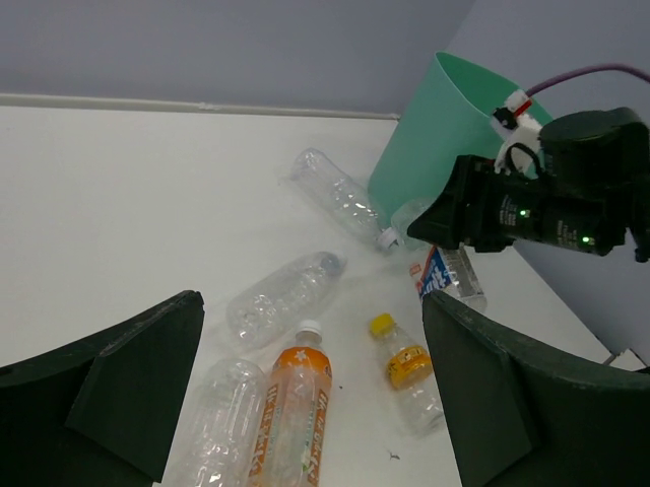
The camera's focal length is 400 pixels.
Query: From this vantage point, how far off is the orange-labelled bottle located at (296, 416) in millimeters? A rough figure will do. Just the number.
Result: 362
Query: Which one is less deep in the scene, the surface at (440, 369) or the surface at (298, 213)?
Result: surface at (440, 369)
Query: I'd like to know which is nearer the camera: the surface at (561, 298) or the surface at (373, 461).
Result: surface at (373, 461)
